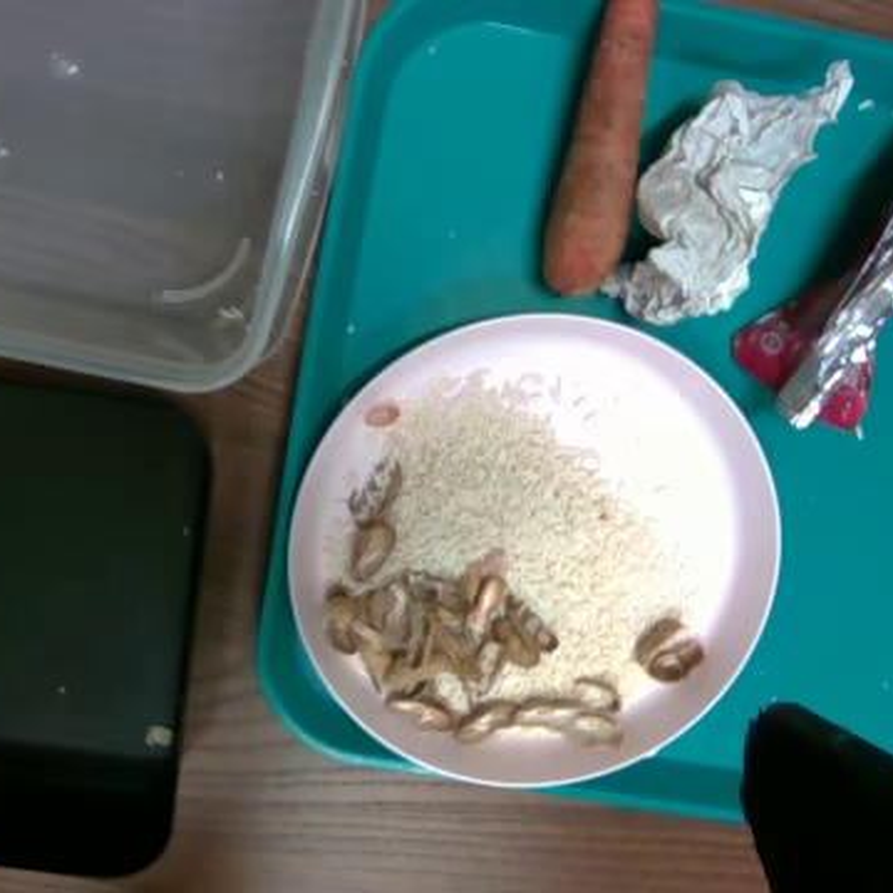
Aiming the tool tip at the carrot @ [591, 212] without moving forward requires 0.078m to the right and 0.024m up.
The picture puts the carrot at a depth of 0.274m.
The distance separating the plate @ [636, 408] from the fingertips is 0.241m.
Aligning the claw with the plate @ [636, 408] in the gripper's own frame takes 0.104m to the right and 0.049m down.
